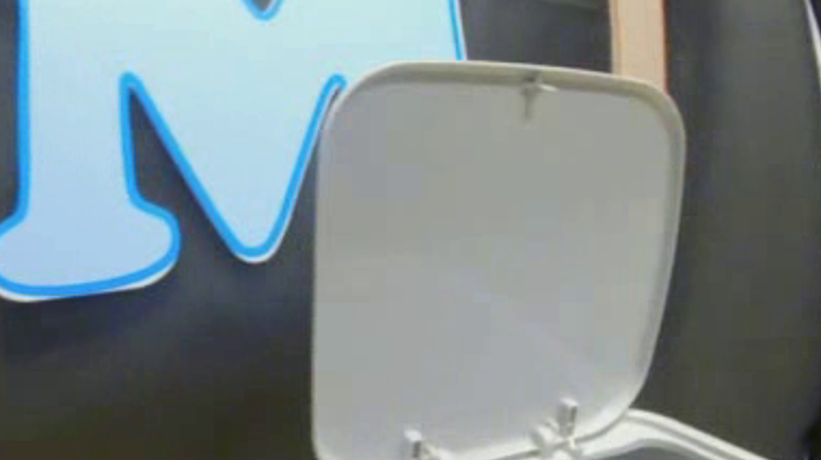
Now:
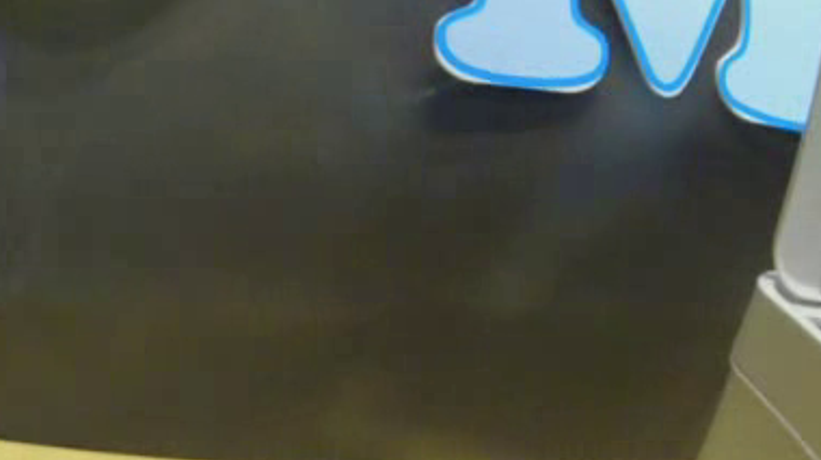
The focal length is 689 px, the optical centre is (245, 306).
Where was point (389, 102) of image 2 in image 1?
out of view
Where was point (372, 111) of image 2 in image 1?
out of view
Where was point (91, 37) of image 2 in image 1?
out of view
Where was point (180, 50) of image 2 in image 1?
out of view
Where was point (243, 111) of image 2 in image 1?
out of view
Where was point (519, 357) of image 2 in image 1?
out of view
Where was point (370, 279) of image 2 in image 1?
out of view
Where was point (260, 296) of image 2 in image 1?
out of view
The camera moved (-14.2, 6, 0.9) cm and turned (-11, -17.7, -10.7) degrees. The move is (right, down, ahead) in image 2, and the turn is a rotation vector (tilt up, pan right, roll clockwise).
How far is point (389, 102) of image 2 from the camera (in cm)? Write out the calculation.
In image 1: out of view, so can't triangulate
Estimated depth ≈ 43.0 cm
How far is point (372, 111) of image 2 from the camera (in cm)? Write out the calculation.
In image 1: out of view, so can't triangulate
Estimated depth ≈ 43.3 cm
